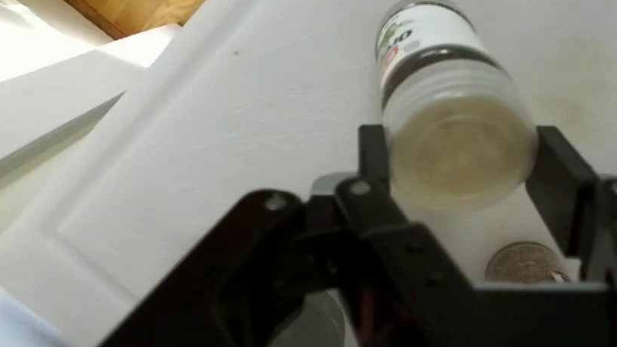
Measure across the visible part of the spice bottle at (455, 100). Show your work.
Actual size ≈ 4.1 cm
Edges: (383, 110), (517, 92)
Size in pixels = √((517 − 383)² + (110 − 92)²) = 135 px
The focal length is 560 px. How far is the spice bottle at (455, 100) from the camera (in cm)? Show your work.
Depth = focal length × actual size ÷ size in pixels = 560 × 4.1 ÷ 135 = 17.0 cm
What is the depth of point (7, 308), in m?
0.375
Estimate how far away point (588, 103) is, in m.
0.291
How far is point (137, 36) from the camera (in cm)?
106.8
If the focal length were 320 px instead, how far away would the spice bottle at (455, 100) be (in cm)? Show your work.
Depth = focal length × actual size ÷ size in pixels = 320 × 4.1 ÷ 135 = 9.7 cm
